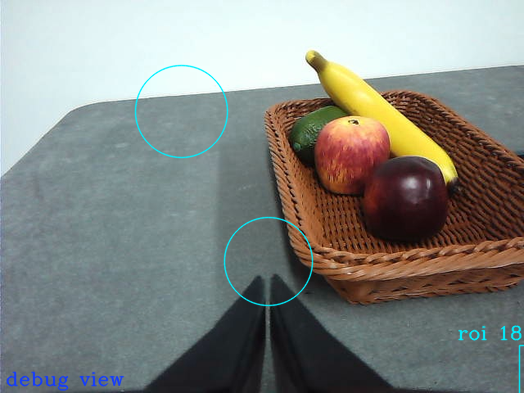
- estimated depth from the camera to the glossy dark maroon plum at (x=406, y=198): 26.2cm
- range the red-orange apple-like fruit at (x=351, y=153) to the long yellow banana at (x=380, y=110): 9.0cm
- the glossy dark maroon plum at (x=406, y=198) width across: 6.1cm
